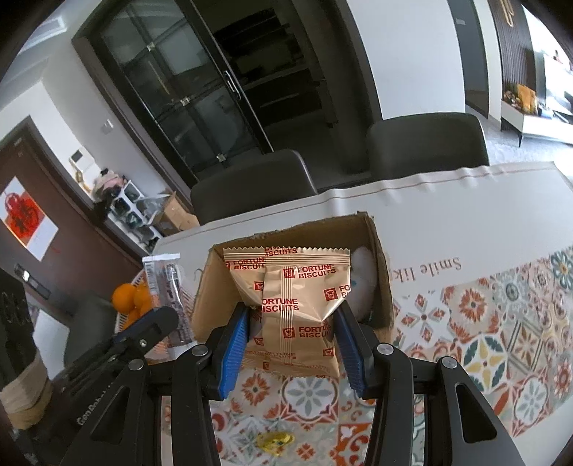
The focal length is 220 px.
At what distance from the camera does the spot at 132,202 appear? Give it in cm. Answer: 150.9 cm
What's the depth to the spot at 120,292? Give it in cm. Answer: 44.1 cm
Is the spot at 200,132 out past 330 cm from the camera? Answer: No
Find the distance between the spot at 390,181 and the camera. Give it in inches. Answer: 19.2 in
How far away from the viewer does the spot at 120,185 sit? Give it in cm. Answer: 139.4 cm
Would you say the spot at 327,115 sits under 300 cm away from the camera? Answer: Yes
